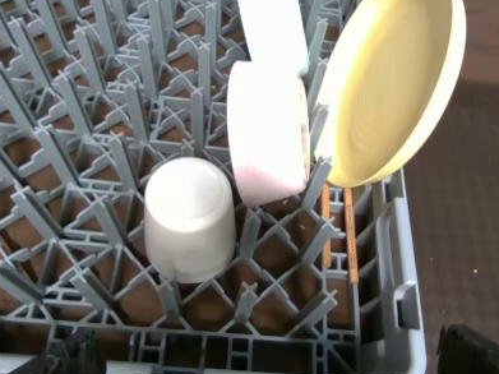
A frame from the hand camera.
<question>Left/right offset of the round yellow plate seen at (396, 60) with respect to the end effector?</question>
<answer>That's 11.0 centimetres right.</answer>
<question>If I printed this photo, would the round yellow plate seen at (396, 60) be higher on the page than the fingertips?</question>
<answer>Yes.</answer>
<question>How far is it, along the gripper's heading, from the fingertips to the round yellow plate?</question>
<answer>Looks like 29.8 centimetres.</answer>
